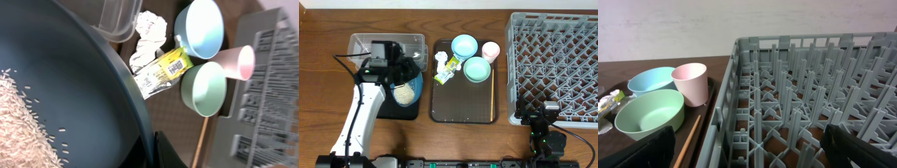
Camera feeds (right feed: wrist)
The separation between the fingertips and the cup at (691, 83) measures 242 millimetres.
